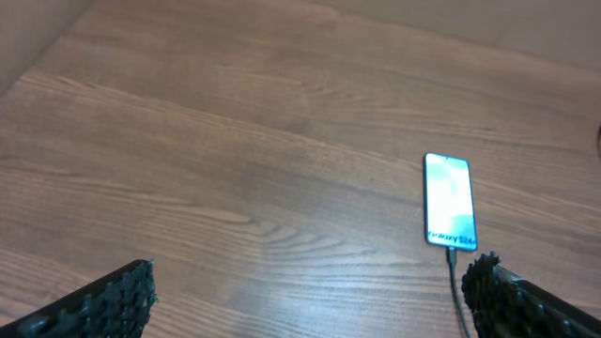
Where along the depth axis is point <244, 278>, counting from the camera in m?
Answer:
approx. 0.401 metres
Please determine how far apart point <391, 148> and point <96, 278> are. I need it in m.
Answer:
approx. 0.472 metres
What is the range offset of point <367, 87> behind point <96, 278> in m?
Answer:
approx. 0.200 metres
